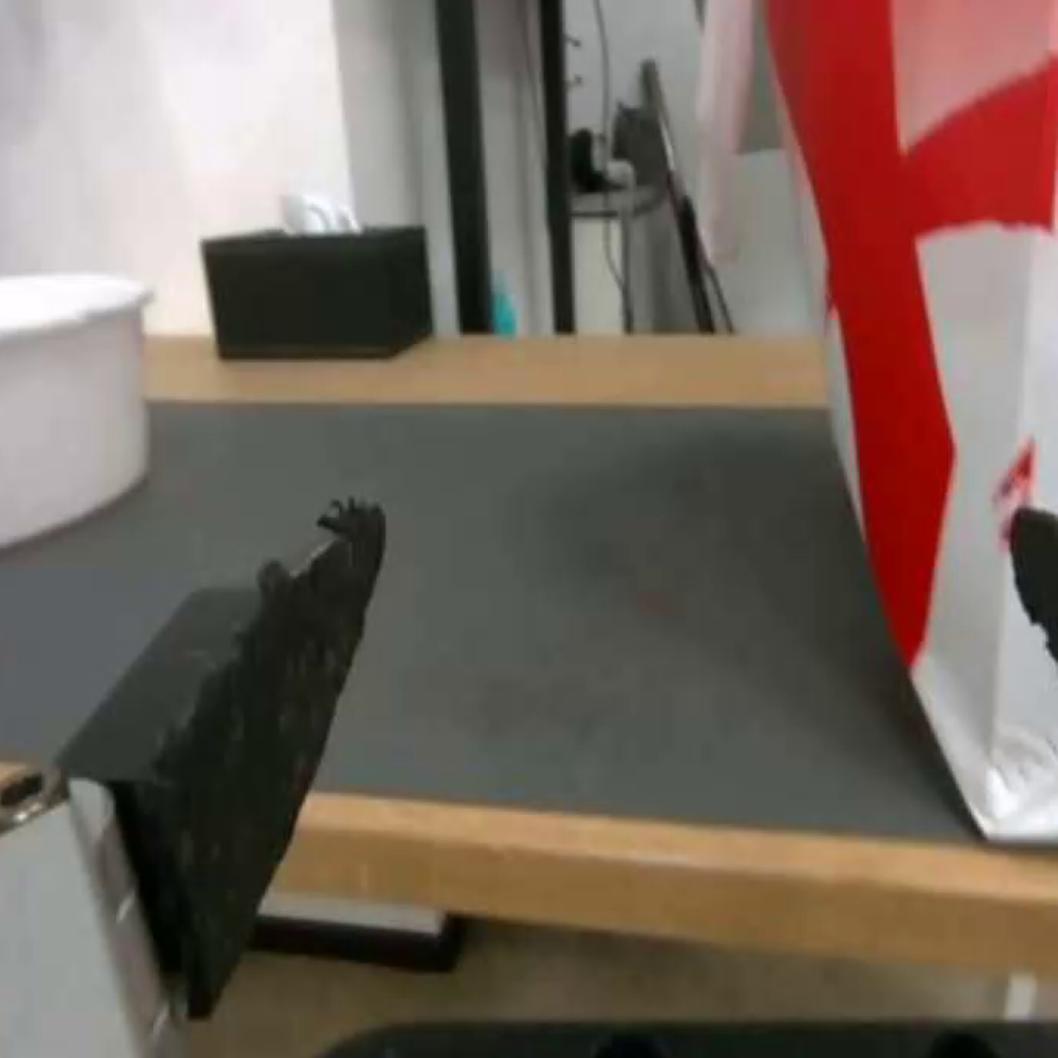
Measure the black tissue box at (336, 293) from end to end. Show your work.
Physical size ~ 22.6 cm
Endpoints: (209, 298), (427, 290)
Apparent size = sqrt((427 - 209)**2 + (298 - 290)**2) = 218 px
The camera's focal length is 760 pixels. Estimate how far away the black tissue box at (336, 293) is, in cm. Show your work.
Distance = focal length * physical size / apparent size = 760 * 22.6 / 218 = 78.8 cm
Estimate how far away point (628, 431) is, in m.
0.58
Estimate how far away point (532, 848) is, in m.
0.27
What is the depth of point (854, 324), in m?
0.27
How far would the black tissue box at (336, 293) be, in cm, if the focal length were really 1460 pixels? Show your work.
Distance = focal length * physical size / apparent size = 1460 * 22.6 / 218 = 151.4 cm
